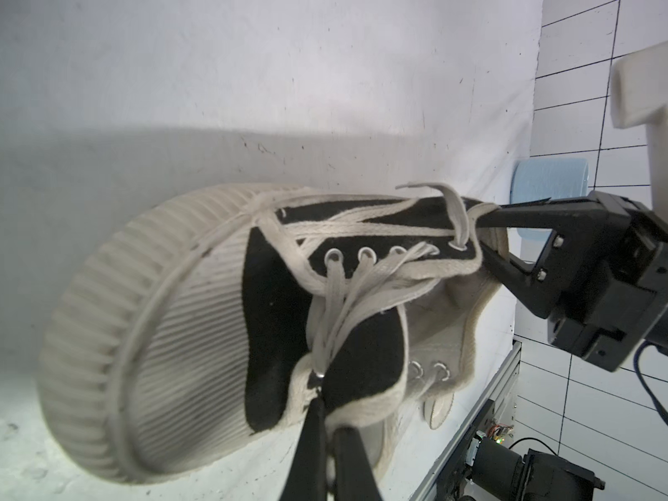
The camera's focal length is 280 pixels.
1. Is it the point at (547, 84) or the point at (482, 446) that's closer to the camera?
The point at (482, 446)
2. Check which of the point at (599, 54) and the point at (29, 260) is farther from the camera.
The point at (599, 54)
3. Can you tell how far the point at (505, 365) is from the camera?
56.6 centimeters
